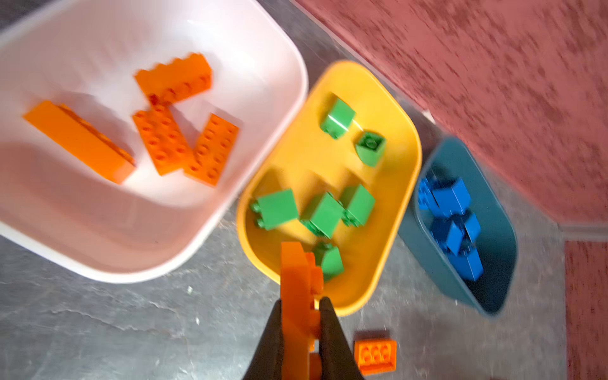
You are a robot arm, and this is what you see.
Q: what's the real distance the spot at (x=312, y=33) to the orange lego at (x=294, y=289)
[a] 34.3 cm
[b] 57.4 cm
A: [a] 34.3 cm
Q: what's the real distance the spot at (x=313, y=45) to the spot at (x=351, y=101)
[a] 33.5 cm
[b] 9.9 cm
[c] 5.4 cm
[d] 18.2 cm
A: [b] 9.9 cm
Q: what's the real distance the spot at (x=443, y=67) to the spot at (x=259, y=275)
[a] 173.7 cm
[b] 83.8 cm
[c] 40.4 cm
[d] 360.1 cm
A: [c] 40.4 cm
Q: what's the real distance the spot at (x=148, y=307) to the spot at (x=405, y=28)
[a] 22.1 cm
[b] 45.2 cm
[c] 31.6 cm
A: [b] 45.2 cm
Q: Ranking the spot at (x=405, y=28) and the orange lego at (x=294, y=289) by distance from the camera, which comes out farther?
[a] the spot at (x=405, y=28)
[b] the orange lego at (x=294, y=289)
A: [a] the spot at (x=405, y=28)
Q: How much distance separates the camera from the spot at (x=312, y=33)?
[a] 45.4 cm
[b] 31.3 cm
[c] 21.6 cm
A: [b] 31.3 cm
